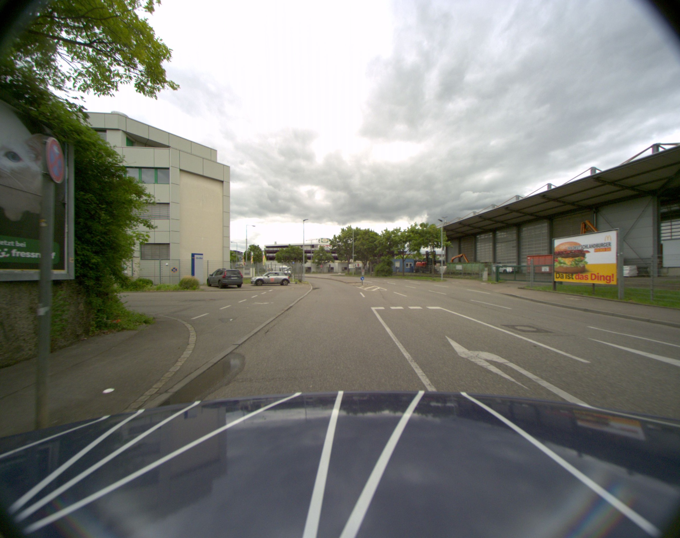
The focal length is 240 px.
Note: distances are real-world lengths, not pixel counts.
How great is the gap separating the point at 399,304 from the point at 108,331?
9.48m

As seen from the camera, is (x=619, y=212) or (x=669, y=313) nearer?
(x=669, y=313)

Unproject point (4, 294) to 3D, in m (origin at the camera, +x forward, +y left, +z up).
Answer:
(3.68, 5.19, -0.34)

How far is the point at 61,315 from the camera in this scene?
460 centimetres

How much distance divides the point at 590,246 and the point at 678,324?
7.01m

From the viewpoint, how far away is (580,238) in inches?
512

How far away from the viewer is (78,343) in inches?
193

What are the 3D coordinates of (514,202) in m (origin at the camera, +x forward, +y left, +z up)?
(30.47, -22.06, 8.85)

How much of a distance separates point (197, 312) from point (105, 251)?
4857mm

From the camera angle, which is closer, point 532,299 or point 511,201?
point 532,299

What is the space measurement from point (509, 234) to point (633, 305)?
35121 mm

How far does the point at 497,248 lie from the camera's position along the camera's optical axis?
140 ft

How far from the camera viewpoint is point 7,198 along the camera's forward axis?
12.0 feet

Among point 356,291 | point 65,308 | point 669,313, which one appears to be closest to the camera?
point 65,308

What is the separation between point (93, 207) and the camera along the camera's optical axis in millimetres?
5443

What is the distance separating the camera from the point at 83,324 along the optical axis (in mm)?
5161

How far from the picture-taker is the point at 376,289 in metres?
17.9

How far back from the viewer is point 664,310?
28.0ft

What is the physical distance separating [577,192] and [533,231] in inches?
437

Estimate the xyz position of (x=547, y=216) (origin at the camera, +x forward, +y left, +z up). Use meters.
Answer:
(32.58, -28.15, 7.52)

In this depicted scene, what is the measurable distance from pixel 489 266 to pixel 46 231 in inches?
1528

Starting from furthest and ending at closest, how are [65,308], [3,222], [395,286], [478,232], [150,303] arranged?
[478,232] > [395,286] > [150,303] > [65,308] > [3,222]

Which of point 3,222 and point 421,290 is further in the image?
point 421,290
